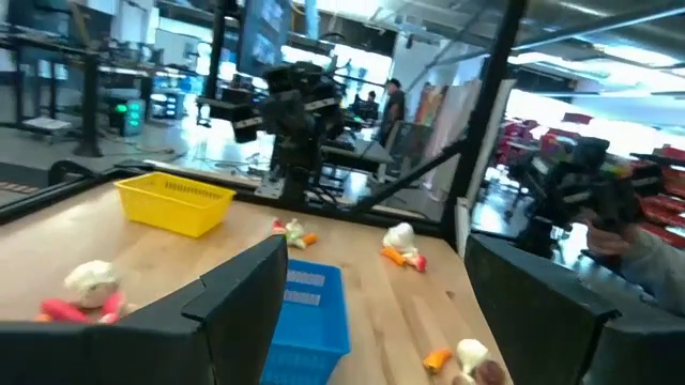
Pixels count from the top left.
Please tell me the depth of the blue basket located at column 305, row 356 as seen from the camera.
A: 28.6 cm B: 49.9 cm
A
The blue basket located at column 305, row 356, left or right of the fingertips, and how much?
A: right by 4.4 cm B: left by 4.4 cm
B
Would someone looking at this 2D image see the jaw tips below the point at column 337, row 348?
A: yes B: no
B
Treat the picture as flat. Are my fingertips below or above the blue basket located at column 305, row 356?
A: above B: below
A
